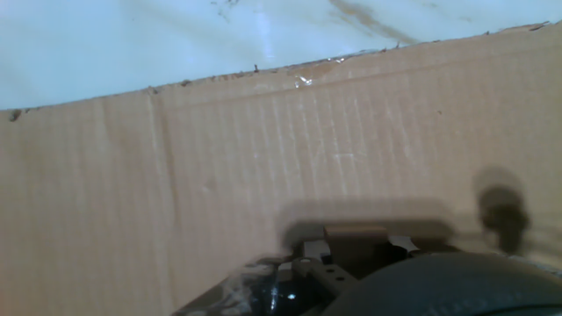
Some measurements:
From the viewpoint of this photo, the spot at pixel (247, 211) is 22.7 cm away.
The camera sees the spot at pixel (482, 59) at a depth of 23.3 cm.
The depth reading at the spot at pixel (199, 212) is 22.7 cm.
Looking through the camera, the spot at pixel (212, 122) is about 23.0 cm away.
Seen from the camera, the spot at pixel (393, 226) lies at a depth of 22.7 cm.
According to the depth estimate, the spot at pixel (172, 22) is 23.7 cm from the camera.
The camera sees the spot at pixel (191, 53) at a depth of 23.5 cm.
